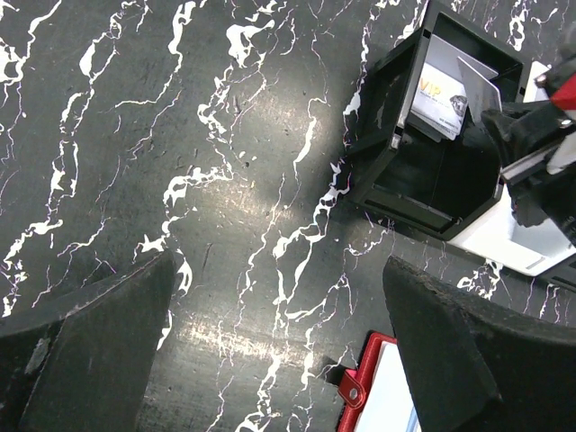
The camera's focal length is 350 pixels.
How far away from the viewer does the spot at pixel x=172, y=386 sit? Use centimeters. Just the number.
30
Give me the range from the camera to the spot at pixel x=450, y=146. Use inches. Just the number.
15
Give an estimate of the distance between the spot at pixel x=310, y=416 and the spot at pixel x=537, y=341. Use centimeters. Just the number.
32
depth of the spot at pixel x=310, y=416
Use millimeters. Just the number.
331
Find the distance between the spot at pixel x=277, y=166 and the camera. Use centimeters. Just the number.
33
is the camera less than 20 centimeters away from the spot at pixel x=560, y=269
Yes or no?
No.
